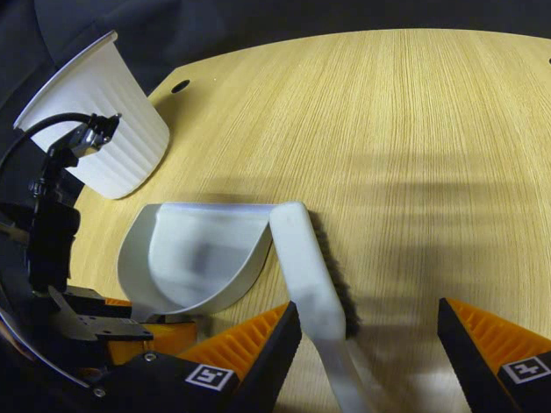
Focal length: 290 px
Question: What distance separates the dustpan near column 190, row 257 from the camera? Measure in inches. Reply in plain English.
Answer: The dustpan near column 190, row 257 has a depth from the camera of 10.0 in.

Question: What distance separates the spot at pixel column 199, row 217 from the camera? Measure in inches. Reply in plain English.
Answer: The spot at pixel column 199, row 217 has a depth from the camera of 10.6 in.

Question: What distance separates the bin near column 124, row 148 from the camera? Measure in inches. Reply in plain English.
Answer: The bin near column 124, row 148 has a depth from the camera of 12.1 in.

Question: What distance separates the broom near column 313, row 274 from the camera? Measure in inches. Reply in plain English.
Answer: The broom near column 313, row 274 has a depth from the camera of 6.6 in.

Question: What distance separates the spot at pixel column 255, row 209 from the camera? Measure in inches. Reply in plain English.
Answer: The spot at pixel column 255, row 209 has a depth from the camera of 9.3 in.

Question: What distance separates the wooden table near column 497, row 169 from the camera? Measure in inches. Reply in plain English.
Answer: The wooden table near column 497, row 169 has a depth from the camera of 6.7 in.

